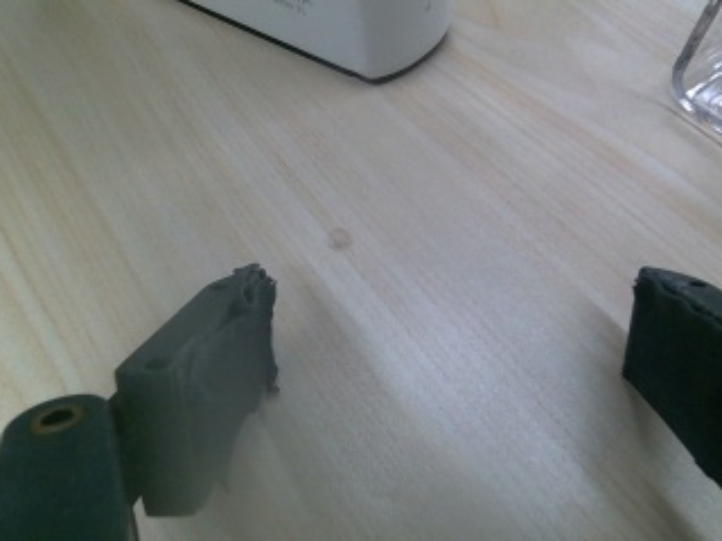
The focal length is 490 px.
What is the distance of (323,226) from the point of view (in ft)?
0.402

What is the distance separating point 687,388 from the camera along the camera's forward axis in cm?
7.0

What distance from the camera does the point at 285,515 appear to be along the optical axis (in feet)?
0.299

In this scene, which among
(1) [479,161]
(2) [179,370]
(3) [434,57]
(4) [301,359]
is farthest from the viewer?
(3) [434,57]

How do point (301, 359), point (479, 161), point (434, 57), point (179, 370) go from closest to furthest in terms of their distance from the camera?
point (179, 370)
point (301, 359)
point (479, 161)
point (434, 57)

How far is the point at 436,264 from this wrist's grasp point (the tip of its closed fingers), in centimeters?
1.0

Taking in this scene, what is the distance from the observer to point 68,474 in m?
0.054

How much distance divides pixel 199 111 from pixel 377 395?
99 millimetres

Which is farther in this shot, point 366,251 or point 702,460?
point 366,251

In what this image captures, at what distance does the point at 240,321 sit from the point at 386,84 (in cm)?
9.6

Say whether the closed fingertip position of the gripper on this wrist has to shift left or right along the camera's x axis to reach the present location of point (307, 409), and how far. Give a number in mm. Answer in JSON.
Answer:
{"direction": "left", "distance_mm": 30}

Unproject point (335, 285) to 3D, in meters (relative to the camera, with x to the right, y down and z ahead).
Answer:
(-0.006, 0.003, 0.114)

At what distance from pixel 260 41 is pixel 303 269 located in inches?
3.46

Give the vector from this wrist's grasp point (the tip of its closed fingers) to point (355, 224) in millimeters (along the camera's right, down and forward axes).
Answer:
(-21, -20, 11)

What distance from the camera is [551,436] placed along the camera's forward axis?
0.093 m

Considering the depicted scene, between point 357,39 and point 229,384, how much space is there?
10.3 cm

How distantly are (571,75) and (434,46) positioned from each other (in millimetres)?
43

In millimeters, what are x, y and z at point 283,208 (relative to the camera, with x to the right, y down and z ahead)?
(-19, -16, 126)

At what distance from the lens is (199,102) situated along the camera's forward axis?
0.149m

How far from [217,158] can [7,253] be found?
5.5 cm

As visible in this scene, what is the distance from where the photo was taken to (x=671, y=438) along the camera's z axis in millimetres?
90

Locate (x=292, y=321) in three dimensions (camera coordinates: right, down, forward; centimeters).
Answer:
(-1.5, 1.1, 11.1)

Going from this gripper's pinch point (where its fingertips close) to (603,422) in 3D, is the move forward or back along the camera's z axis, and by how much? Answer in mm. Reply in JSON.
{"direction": "back", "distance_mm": 18}

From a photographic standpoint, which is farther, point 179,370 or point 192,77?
point 192,77

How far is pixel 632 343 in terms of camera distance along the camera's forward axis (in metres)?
0.085

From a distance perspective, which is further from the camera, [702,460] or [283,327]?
[283,327]

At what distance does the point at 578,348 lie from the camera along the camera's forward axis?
0.331 ft
